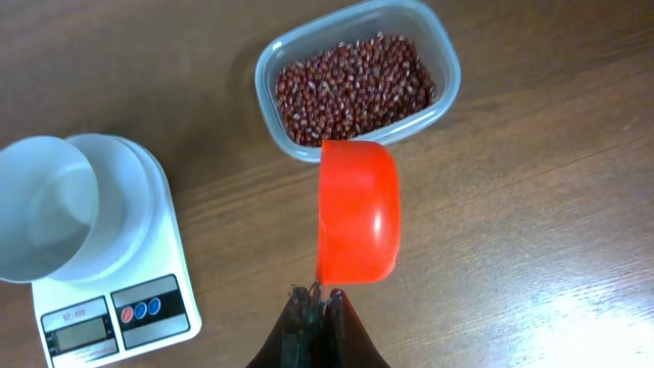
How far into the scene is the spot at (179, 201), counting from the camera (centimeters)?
about 34.6 centimeters

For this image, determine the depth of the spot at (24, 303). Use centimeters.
about 34.6 centimeters

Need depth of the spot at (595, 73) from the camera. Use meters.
about 0.322 meters

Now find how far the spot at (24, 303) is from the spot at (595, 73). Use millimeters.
about 627 millimeters

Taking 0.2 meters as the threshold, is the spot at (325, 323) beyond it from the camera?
no

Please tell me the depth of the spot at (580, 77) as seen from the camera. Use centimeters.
about 32.3 centimeters

